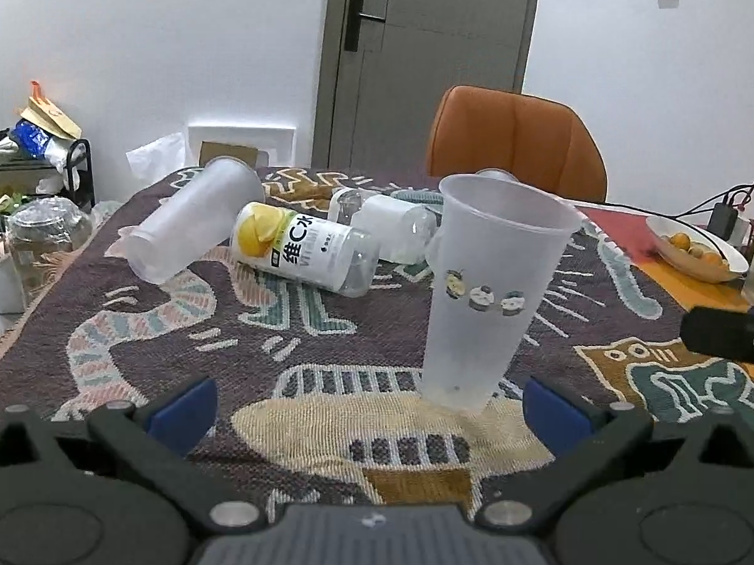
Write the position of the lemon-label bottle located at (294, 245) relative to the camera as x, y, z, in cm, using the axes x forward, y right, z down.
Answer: [39.3, -6.5, -1.8]
